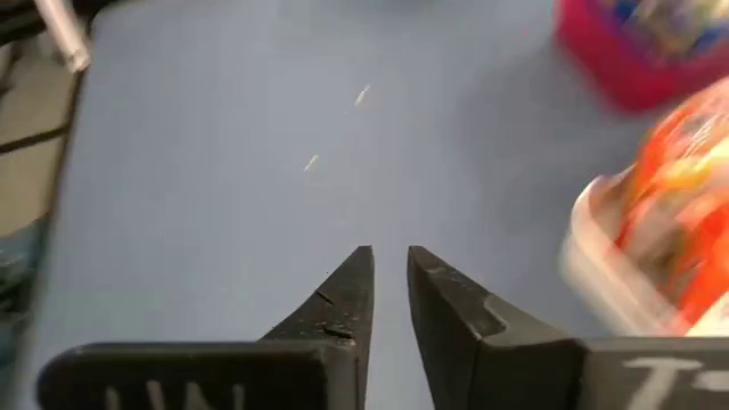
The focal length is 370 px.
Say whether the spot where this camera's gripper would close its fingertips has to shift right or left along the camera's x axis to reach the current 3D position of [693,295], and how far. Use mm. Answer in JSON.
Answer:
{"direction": "right", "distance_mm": 136}

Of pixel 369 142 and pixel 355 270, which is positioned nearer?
pixel 355 270

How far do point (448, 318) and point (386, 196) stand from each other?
0.254 m

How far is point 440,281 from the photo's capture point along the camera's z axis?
0.267 ft

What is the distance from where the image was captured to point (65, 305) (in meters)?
0.350

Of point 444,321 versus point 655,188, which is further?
point 655,188

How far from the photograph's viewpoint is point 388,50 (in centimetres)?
39.1

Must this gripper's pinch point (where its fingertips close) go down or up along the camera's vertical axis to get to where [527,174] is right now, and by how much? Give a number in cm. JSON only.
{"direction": "up", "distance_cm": 4.2}

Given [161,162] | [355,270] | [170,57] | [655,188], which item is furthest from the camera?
[170,57]

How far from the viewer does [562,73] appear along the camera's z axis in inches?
13.17

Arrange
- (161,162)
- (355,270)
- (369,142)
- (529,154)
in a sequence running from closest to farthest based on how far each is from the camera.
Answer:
(355,270), (529,154), (369,142), (161,162)

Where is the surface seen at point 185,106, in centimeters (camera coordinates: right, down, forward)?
(-20.1, -11.0, 42.2)

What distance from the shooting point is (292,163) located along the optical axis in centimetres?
36.0

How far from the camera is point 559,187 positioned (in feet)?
0.966

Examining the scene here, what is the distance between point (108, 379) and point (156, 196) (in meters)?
0.391

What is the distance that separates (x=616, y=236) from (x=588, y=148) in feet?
0.409

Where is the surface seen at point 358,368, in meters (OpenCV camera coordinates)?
(-0.001, 0.029, 0.066)

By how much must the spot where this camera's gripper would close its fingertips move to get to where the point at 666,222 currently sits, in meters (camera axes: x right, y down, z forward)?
(0.135, -0.009, 0.067)

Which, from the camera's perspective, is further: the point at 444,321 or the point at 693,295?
the point at 693,295

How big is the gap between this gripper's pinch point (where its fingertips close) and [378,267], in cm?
19.5

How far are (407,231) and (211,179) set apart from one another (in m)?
0.205

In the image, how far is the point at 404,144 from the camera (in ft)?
1.119

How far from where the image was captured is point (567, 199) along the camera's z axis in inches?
11.38

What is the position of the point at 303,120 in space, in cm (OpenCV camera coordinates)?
(-6.0, -8.4, 37.8)

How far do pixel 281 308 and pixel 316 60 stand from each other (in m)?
0.263

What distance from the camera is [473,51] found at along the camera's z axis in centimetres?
36.6

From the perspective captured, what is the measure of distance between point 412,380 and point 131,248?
0.289 meters
